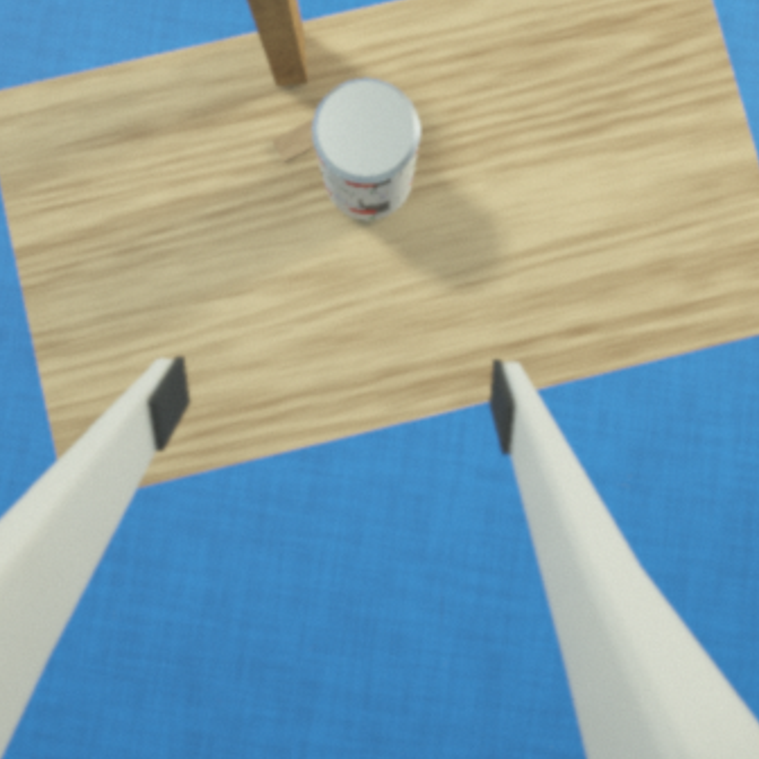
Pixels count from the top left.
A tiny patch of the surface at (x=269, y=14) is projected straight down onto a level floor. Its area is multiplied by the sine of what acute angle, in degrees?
0°

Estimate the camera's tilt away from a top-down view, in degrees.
0°

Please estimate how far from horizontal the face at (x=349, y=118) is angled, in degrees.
0°

